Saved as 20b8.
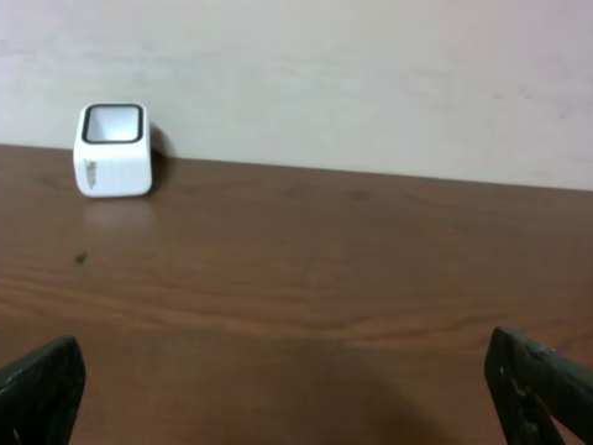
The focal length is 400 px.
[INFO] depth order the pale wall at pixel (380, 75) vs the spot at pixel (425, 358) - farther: pale wall at pixel (380, 75)
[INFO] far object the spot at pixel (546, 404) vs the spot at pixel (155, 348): spot at pixel (155, 348)
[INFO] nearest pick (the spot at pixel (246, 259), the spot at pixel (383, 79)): spot at pixel (246, 259)
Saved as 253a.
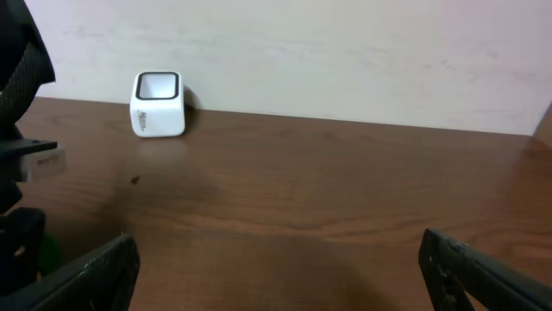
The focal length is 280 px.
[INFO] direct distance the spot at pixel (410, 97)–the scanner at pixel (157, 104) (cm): 48.5
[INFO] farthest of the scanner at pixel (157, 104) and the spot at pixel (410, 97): spot at pixel (410, 97)
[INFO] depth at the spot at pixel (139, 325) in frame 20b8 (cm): 31.5
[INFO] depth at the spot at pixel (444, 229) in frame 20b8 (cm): 49.0
